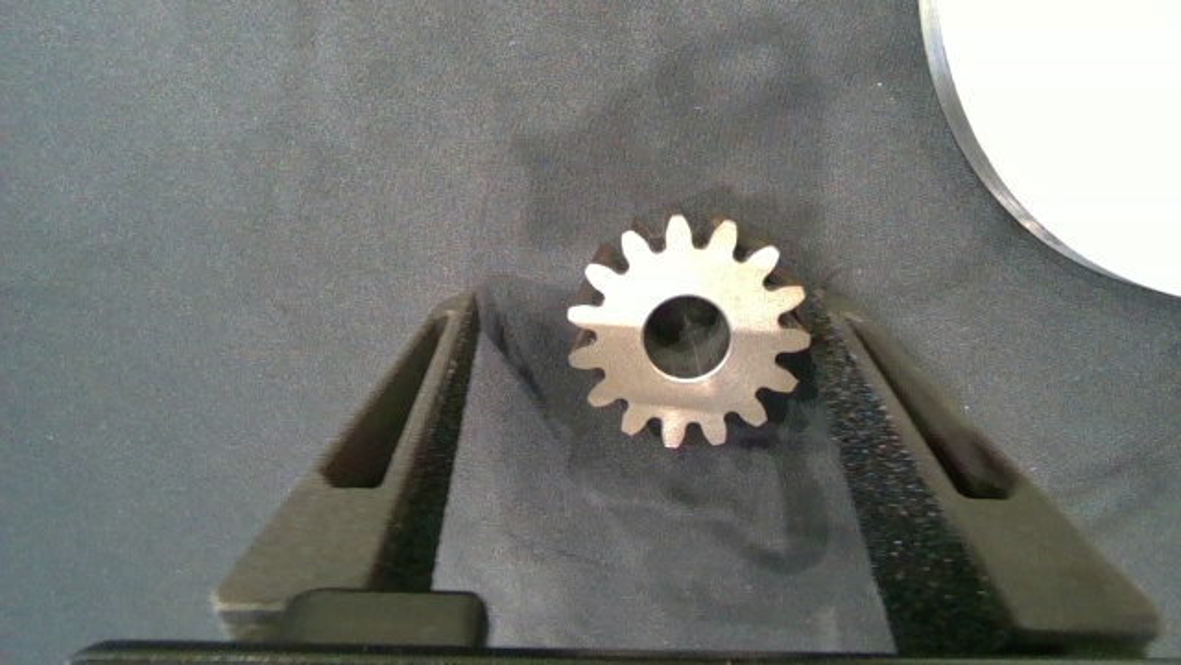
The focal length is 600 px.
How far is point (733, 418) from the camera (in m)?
0.134
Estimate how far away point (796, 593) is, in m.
0.146
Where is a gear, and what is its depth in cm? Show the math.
Location: (687, 329)
Edges: (581, 334), (798, 325)
Span in the image = sqrt((798 - 581)^2 + (334 - 325)^2) = 217 px
Physical span ≈ 4.1 cm
Distance = focal length * physical span / span in the image = 600 * 4.1 / 217 = 11.3 cm
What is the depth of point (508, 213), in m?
0.125
